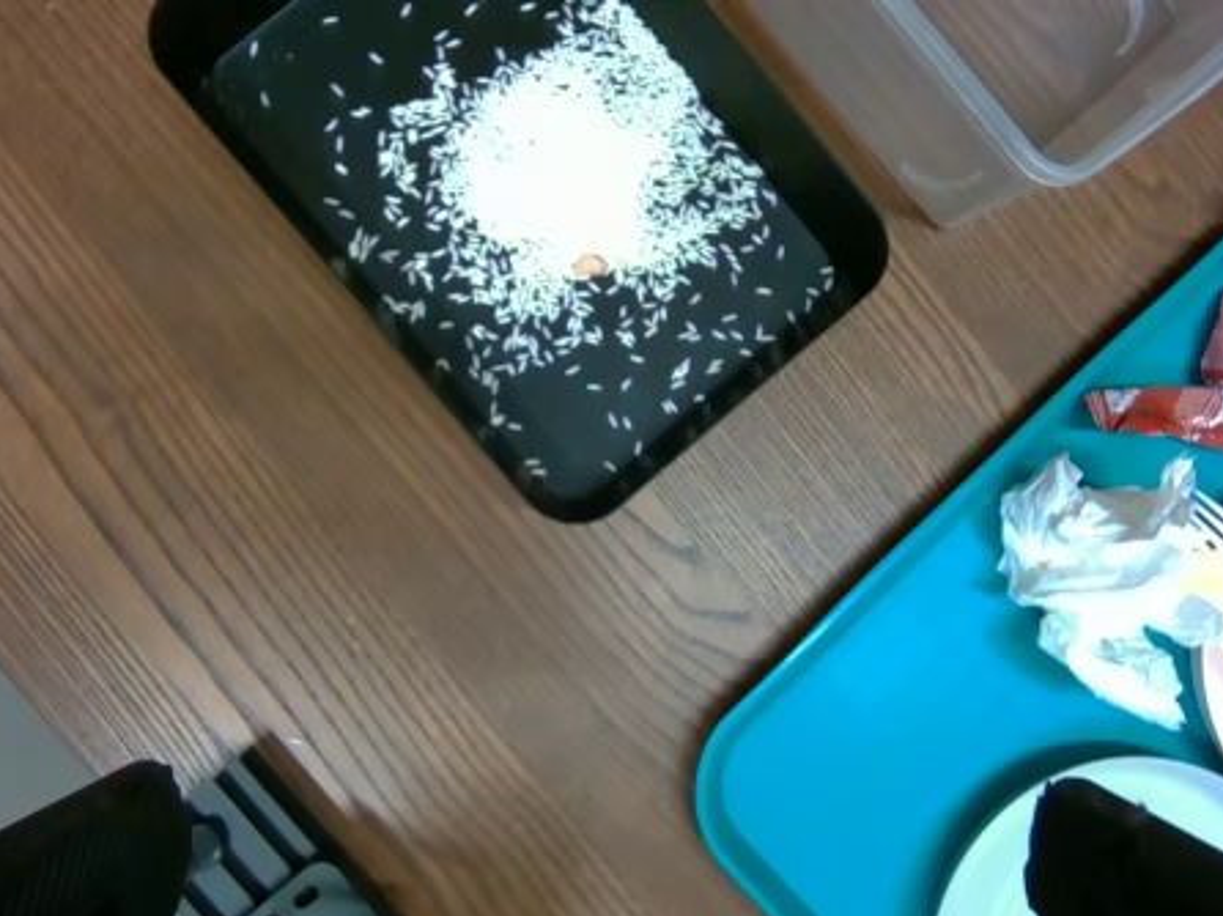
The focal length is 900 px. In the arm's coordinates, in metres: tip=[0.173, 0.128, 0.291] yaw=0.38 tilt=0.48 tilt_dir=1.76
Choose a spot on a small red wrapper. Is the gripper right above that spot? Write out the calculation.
Small red wrapper: pixel (1202, 415)
Where the gripper would land: (542, 581)
Offset right in the image ≈ 0.289 m
Offset up in the image ≈ 0.075 m
Image right, in the arm's axes = (cos(yaw), sin(yaw)) = (cos(0.38), sin(0.38)) = (0.929, 0.371)
Image up, in the arm's axes = (-sin(yaw), cos(yaw)) = (-0.371, 0.929)
Move = offset right * image right + offset up * image up = 0.289 * (0.929, 0.371) + 0.075 * (-0.371, 0.929) = (0.241, 0.177) m
Target = tip + move = (0.173, 0.128) + (0.241, 0.177) = (0.414, 0.305) m
Length of the move = sqrt(0.241^2 + 0.177^2) = 0.299 m
Lined up (within 0.02 m)? 0.299 >= 0.02, so no
